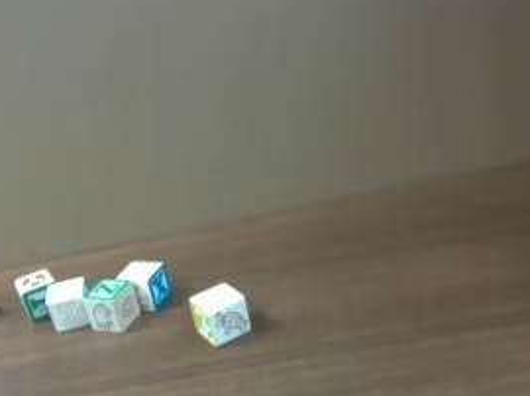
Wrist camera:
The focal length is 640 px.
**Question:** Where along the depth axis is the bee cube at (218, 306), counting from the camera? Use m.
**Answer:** roughly 0.444m

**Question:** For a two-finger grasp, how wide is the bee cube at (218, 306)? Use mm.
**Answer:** roughly 36mm

